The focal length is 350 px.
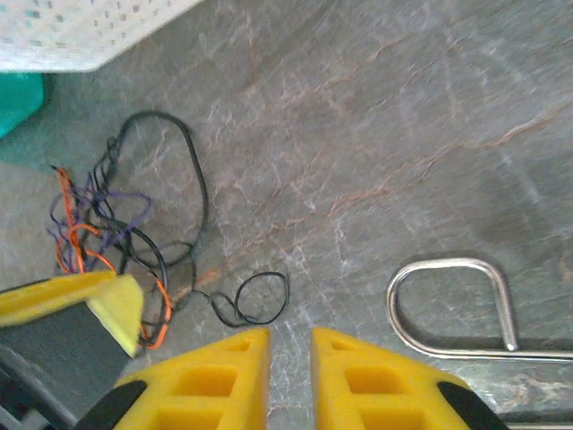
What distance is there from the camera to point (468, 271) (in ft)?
0.442

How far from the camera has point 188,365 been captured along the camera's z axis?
0.070 metres

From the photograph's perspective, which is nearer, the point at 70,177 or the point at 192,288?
the point at 192,288

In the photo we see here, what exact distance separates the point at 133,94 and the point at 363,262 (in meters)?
0.193

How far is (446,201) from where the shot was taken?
0.138 m

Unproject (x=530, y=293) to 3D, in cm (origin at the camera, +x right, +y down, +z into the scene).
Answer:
(8.6, 2.9, 12.5)

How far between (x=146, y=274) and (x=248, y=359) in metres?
0.195

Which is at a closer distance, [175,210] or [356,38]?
[356,38]

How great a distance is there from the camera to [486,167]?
0.130 meters

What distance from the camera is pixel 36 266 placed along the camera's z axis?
0.336m

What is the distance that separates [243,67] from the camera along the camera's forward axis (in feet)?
0.618

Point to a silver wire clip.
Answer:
(448, 262)

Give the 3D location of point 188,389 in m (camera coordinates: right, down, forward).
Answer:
(-0.021, 0.036, 0.071)

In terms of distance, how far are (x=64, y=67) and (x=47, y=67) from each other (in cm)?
1.1

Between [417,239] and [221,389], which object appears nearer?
[221,389]

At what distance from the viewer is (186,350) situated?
0.739 feet

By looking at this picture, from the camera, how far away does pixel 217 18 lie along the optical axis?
19.7cm

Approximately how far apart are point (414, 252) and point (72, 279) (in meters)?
0.182
